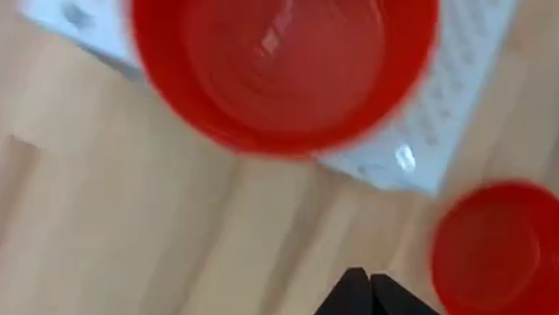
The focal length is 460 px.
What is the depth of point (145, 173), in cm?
34.8
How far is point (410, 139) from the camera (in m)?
0.230
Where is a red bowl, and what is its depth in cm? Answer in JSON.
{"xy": [287, 38], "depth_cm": 20.3}
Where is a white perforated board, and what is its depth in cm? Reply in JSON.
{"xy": [402, 159], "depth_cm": 23.0}
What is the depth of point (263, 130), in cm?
19.7
